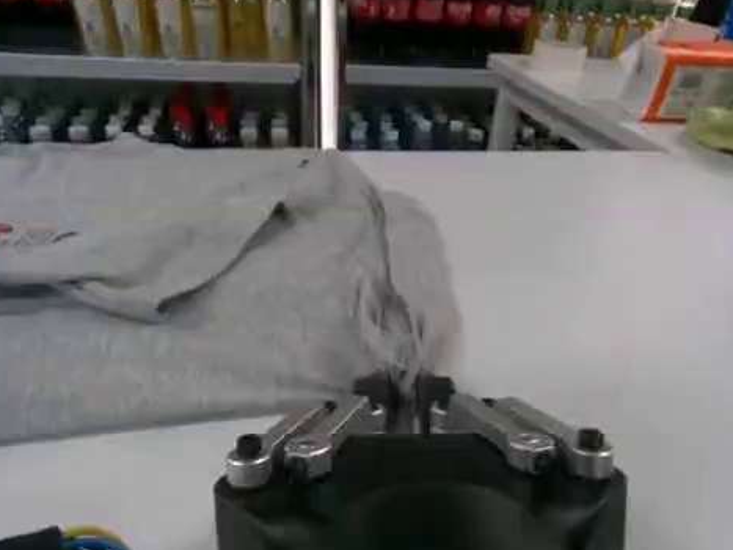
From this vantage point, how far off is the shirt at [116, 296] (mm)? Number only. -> 259
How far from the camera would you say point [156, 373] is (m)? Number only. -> 0.224
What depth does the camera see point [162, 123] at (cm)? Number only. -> 117.5
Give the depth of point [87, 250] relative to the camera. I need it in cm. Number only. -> 28.4
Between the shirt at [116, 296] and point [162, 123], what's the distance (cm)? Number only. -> 103.7
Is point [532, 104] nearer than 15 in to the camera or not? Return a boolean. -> false
